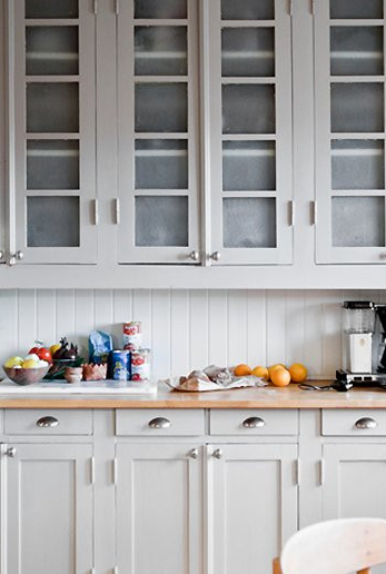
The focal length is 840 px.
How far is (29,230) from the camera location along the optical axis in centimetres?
331

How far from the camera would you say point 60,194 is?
330 cm

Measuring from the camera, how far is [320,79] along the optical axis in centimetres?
327

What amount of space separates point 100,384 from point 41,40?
1370 mm

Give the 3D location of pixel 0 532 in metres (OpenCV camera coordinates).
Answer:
(-0.71, 0.90, 3.14)

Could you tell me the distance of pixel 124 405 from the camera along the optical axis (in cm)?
310

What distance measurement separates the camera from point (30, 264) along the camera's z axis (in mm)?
3301

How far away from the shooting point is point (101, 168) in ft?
10.8

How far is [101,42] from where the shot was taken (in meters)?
3.28

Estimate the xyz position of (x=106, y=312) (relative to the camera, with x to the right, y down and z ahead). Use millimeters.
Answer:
(-371, 107, 3610)

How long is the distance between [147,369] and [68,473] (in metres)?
0.54

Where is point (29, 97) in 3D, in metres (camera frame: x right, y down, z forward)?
(-0.64, -0.74, 3.30)

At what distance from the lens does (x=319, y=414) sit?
10.3ft

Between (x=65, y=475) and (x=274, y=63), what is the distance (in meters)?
1.77

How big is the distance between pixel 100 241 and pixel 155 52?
0.77 m

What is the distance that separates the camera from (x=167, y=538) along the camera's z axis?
3141 mm

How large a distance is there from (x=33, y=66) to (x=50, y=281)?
0.85 meters

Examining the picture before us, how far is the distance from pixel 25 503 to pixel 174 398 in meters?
0.67
